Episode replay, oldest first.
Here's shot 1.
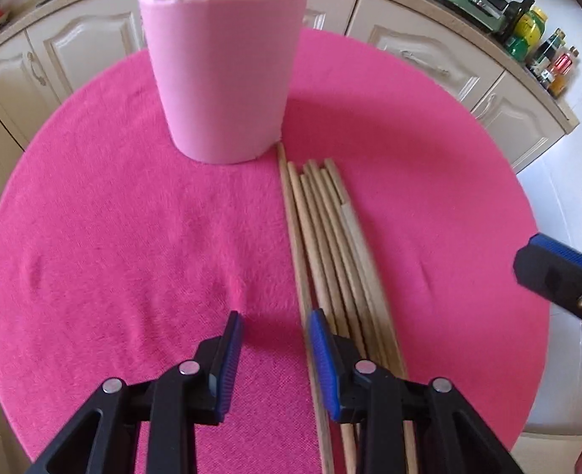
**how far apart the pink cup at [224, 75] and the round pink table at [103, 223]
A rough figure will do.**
11 cm

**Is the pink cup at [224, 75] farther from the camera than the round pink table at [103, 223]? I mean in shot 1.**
no

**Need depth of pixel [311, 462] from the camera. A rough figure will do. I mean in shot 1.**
10 cm

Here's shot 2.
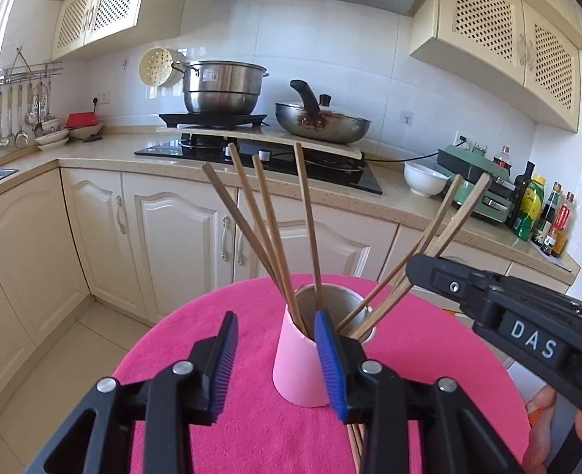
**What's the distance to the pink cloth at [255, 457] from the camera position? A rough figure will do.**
17 cm

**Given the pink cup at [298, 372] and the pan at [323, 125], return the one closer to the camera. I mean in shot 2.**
the pink cup

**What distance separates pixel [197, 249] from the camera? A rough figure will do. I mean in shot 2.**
74 cm

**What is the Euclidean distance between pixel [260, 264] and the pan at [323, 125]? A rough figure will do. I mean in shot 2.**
43 cm

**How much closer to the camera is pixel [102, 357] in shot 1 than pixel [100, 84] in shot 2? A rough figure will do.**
97 cm

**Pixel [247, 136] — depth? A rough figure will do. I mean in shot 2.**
69 cm

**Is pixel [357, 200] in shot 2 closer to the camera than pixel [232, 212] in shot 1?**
no

